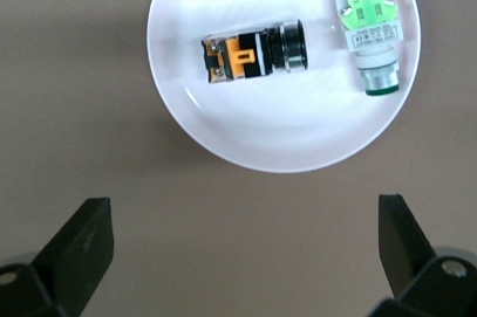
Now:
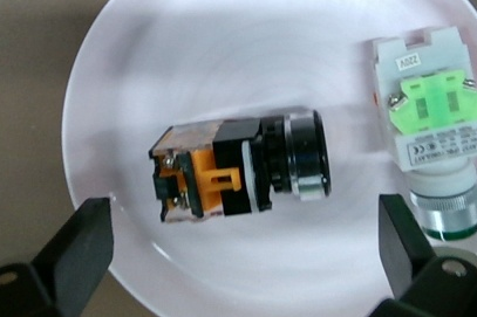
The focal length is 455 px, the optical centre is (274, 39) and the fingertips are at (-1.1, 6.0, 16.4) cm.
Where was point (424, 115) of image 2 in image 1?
[361, 17]
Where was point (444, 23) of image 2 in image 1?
out of view
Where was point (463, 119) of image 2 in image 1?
[384, 20]
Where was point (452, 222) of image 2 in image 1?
[381, 83]
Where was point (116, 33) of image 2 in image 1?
out of view
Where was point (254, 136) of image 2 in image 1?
[262, 31]
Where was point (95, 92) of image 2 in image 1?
[165, 13]
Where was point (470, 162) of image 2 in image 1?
[390, 47]
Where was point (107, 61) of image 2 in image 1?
out of view
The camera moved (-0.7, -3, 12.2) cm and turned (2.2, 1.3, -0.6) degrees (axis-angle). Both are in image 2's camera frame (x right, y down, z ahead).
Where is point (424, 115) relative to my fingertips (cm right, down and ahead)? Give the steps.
Same point in image 1: (361, 17)
Lens distortion: small
Without the rotation = (361, 17) rotated by (-2.2, -1.3, 0.6) degrees = (350, 35)
Disparity in y = 35 - 115 = -80 px
Pixels from centre = 35 - 39 = -4 px
Depth = (focal length × move down - pixels from centre × move ahead) / disparity = (455 × (-3) - (-4) × 12.2) / (-80) = (-1365 - (-48.8)) / (-80) = -1316.2 / (-80) = 16.5 cm
Right of the camera = (x - centre x) × depth / focal length = (424 - 274) × 16.5 / 455 = 5.4 cm
Down from the camera = (y - centre y) × depth / focal length = (115 - 39) × 16.5 / 455 = 2.8 cm
From the fingertips = (right, down, depth) - fingertips = (5.4, 2.8, 16.5) - (-1.1, 6.0, 16.4) = (6.5, -3.2, 0.1) cm
Would closing now pinch that exact spot? no
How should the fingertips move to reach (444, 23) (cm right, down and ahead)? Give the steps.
Same point in image 1: out of view, so can't triangulate
Depth by eye ≈ 18.6 cm
Right of the camera = (x - centre x) × depth / focal length = (444 - 274) × 18.6 / 455 = 6.9 cm
Down from the camera = (y - centre y) × depth / focal length = (23 - 39) × 18.6 / 455 = -0.7 cm
From the fingertips = (right, down, depth) - fingertips = (6.9, -0.7, 18.6) - (-1.1, 6.0, 16.4) = (8.0, -6.7, 2.2) cm
Would closing now pinch that exact spot? no
